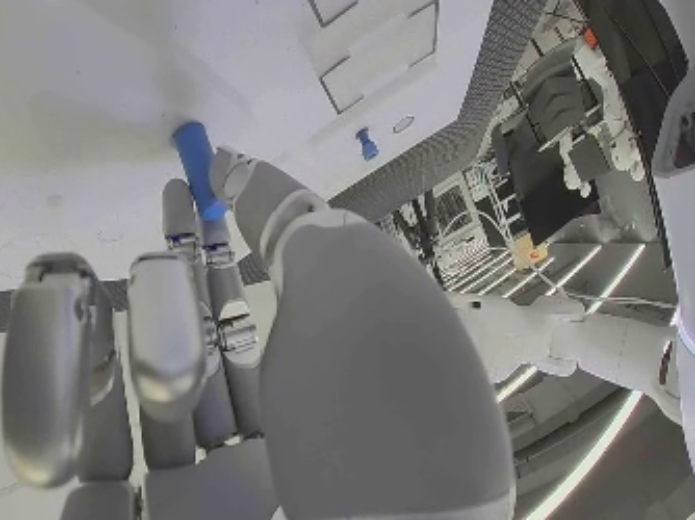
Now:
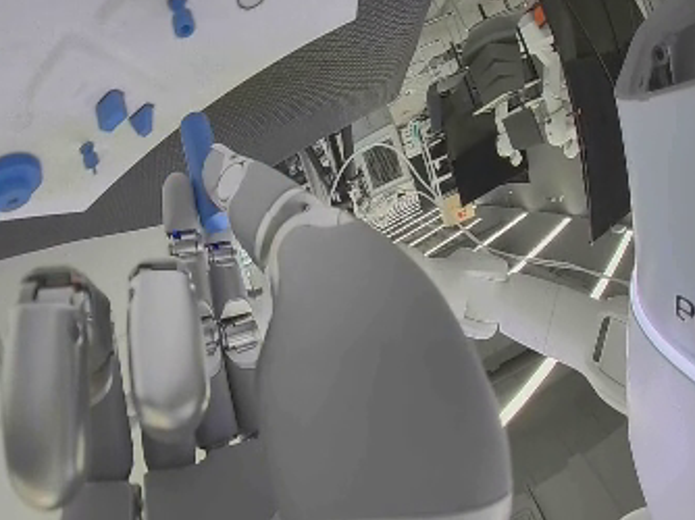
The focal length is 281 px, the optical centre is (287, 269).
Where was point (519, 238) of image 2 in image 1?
[594, 274]
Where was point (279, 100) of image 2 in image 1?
[389, 174]
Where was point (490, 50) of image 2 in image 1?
[548, 86]
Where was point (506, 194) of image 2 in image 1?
[578, 228]
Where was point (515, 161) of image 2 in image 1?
[584, 192]
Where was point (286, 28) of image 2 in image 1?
[413, 123]
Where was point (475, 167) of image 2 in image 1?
[544, 204]
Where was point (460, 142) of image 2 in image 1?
[527, 180]
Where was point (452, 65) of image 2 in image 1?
[512, 103]
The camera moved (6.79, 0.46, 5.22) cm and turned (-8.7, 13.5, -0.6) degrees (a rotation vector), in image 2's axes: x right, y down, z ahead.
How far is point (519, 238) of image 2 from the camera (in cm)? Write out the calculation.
Same point in image 1: (594, 274)
Lens distortion: too large to triangulate
Depth by eye ≈ 252.6 cm
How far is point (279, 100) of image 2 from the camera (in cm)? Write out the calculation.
Same point in image 1: (389, 174)
Lens distortion: too large to triangulate
Depth by eye ≈ 33.7 cm
